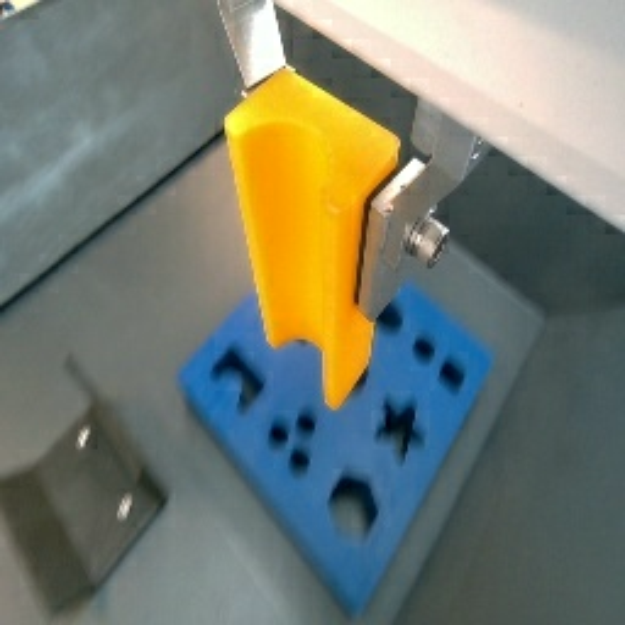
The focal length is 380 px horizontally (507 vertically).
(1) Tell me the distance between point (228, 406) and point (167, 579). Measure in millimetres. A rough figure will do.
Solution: 129 millimeters
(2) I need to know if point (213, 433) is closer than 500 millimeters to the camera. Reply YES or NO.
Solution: YES
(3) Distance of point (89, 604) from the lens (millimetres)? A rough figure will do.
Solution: 336 millimeters
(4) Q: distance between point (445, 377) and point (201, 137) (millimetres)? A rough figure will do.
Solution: 434 millimeters
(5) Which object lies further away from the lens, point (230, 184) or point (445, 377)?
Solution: Point (230, 184)
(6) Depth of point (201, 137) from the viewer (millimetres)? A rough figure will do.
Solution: 578 millimeters
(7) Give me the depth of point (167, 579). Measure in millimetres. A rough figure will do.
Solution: 344 millimeters
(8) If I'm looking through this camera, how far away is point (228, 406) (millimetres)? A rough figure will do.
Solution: 361 millimeters
